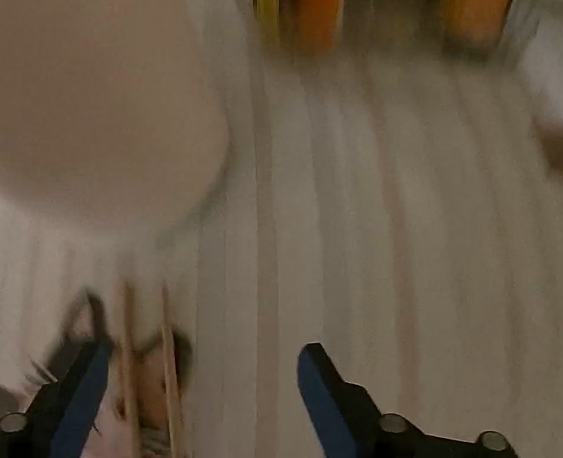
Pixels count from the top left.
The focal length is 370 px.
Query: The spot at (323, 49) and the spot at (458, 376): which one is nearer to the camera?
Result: spot at (458, 376)
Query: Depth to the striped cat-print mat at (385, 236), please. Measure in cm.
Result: 23.2
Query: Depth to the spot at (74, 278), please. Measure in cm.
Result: 23.6
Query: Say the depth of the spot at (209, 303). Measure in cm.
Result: 22.6
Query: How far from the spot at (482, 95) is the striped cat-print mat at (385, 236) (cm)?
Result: 16.1
